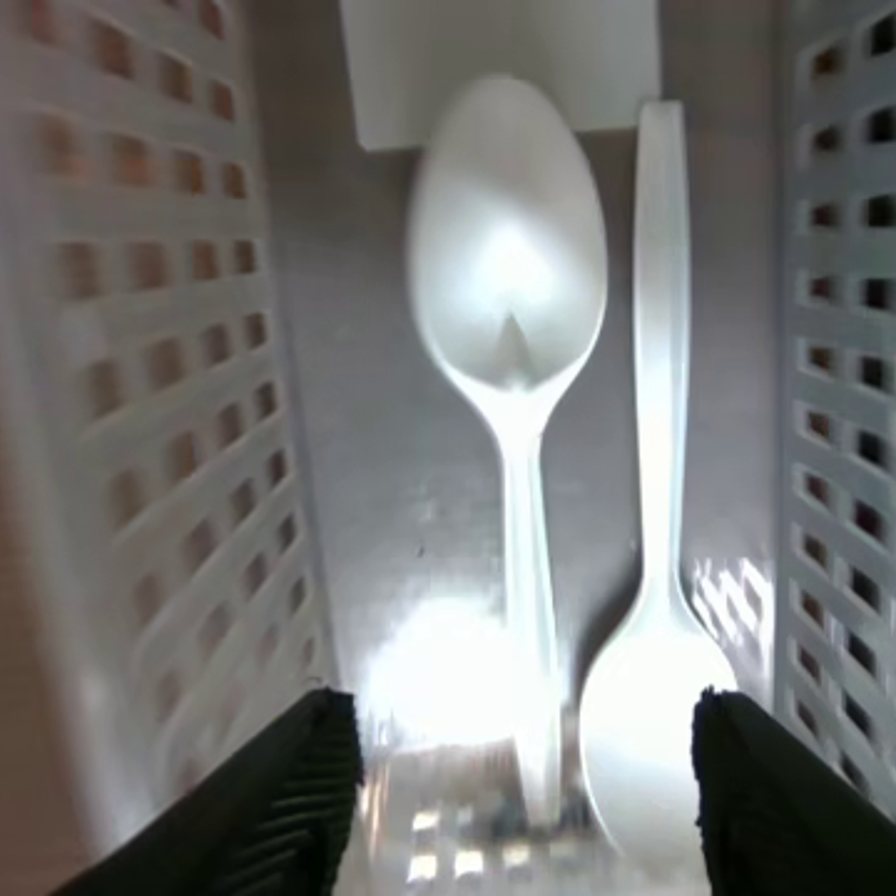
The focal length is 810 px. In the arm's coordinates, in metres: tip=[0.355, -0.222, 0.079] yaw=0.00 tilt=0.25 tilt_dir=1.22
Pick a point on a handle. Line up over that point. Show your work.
Handle: pixel (528, 593)
Going straight down, the gripper lands at: (479, 512)
Error right in the image: about 0.011 m
Error up in the image: about -0.020 m
Image right, in the arm's axes = (cos(yaw), sin(yaw)) = (cos(0.00), sin(0.00)) = (1.000, 0.000)
Image up, in the arm's axes = (-sin(yaw), cos(yaw)) = (0.000, 1.000)
Move = error right * image right + error up * image up = 0.011 * (1.000, 0.000) + (-0.020) * (0.000, 1.000) = (0.011, -0.020) m
Goal = tip + move = (0.355, -0.222) + (0.011, -0.020) = (0.366, -0.242) m
Length of the move = sqrt(0.011^2 + (-0.020)^2) = 0.023 m
Lined up to begin with (within 0.02 m)? 0.023 >= 0.02, so no
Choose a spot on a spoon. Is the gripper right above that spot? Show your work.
Spoon: pixel (506, 222)
Going straight down, the gripper lands at: (479, 512)
Error right in the image: about 0.004 m
Error up in the image: about 0.062 m
Image right, in the arm's axes = (cos(yaw), sin(yaw)) = (cos(0.00), sin(0.00)) = (1.000, 0.000)
Image up, in the arm's axes = (-sin(yaw), cos(yaw)) = (0.000, 1.000)
Move = error right * image right + error up * image up = 0.004 * (1.000, 0.000) + 0.062 * (0.000, 1.000) = (0.004, 0.062) m
Goal = tip + move = (0.355, -0.222) + (0.004, 0.062) = (0.359, -0.160) m
Length of the move = sqrt(0.004^2 + 0.062^2) = 0.062 m
Lined up (within 0.02 m)? 0.062 >= 0.02, so no
